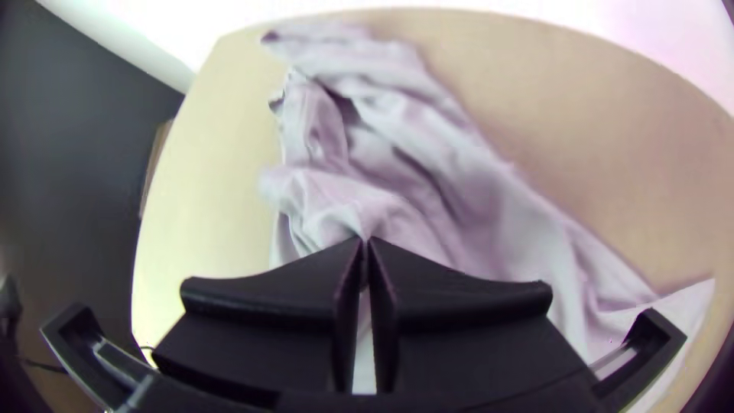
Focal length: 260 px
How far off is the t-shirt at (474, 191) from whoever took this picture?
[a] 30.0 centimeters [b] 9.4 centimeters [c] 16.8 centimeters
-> [c]
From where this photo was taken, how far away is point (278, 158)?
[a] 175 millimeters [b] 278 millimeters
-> [b]
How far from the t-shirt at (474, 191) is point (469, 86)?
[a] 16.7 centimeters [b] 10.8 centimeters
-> [b]
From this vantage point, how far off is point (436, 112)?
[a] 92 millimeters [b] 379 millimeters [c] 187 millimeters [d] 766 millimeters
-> [c]
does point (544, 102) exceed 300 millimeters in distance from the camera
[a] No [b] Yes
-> [a]
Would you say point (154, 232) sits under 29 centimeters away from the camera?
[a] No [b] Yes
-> [a]
